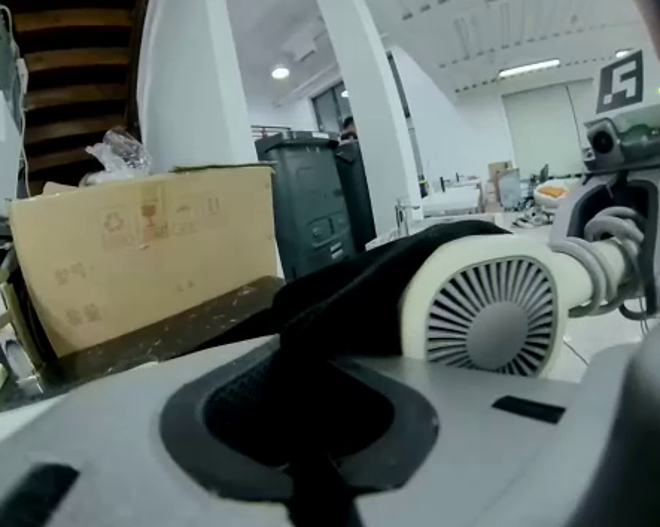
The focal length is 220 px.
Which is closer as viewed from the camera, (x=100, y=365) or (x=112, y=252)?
(x=100, y=365)

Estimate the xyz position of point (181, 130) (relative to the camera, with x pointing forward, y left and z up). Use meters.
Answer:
(0.861, 0.756, 0.676)

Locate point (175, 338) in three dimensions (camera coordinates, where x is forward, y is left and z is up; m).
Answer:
(0.301, 0.238, -0.128)

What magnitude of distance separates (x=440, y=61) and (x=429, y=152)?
1.99m

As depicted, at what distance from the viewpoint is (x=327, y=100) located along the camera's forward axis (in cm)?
511.4

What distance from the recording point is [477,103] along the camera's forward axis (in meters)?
3.66

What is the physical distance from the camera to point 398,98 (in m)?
1.13

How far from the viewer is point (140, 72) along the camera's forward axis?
0.93 m

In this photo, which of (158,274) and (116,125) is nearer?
(158,274)

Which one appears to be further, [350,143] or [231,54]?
[350,143]

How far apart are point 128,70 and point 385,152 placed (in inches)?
74.24

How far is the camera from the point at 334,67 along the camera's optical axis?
4096 mm

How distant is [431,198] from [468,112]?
3946 millimetres

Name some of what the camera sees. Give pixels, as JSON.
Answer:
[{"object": "soft black fabric bag", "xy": [335, 286]}]

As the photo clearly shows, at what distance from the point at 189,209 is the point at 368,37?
4.601ft

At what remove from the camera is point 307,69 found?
4.08 m

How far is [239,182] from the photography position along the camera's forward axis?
427 mm

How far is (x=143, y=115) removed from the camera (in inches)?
49.59
